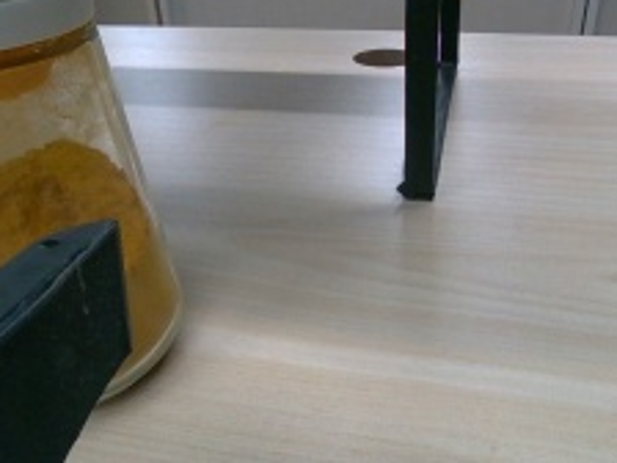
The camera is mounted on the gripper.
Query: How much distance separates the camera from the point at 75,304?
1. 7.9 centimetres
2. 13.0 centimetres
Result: 1
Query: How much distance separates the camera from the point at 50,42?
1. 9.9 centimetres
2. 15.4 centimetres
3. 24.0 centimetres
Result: 2
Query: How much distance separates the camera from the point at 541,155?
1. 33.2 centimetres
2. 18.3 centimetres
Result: 1
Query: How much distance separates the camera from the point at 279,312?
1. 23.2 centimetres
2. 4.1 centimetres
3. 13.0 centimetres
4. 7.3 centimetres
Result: 1
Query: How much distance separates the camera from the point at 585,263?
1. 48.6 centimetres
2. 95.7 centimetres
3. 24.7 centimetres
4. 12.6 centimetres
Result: 3
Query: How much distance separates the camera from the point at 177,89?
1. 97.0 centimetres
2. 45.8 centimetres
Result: 2
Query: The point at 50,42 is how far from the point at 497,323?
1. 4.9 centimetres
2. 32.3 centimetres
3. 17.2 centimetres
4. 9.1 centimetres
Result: 3
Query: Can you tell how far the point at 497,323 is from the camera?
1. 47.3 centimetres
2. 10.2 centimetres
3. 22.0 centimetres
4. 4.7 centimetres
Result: 3
